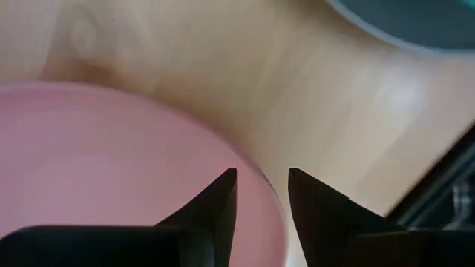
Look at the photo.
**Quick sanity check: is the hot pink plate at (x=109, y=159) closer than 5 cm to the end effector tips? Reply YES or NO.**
NO

